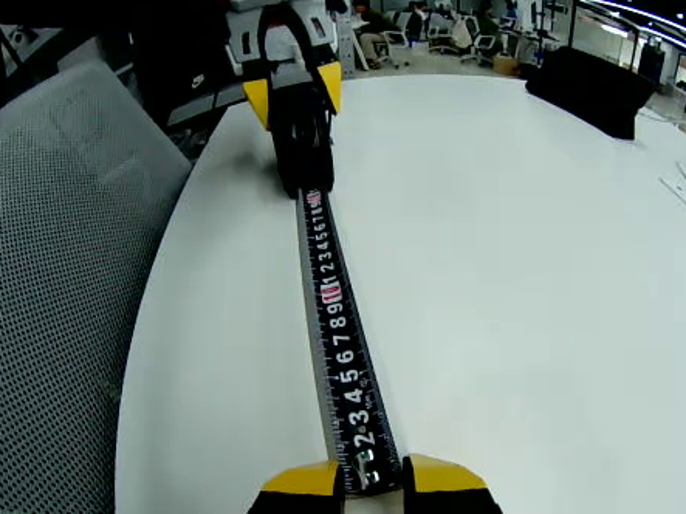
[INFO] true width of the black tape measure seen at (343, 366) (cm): 3
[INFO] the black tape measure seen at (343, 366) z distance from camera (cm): 15
